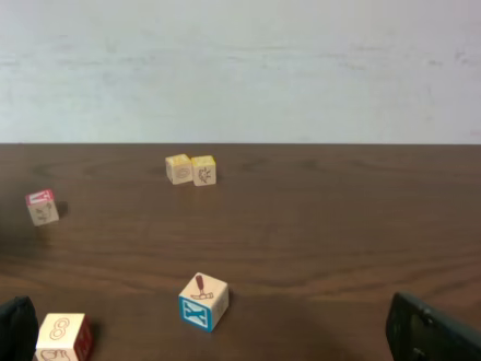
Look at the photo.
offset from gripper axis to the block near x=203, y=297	left 0.2 centimeters / down 11.9 centimeters
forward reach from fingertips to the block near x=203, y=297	15.1 centimeters
